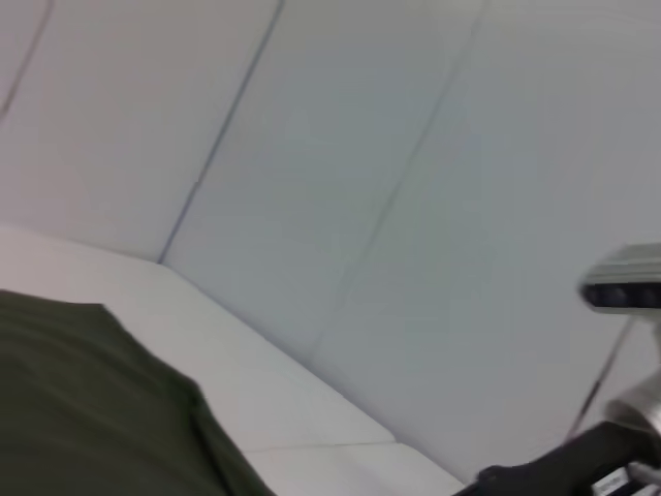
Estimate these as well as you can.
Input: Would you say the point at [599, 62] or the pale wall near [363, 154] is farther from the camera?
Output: the pale wall near [363, 154]
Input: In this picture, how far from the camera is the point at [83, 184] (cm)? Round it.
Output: 98 cm
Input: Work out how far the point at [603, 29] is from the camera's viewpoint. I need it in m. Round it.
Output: 0.85 m
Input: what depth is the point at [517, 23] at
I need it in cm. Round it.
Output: 92 cm
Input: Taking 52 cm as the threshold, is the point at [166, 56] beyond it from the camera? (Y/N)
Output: Y
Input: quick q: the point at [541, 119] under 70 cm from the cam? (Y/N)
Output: N
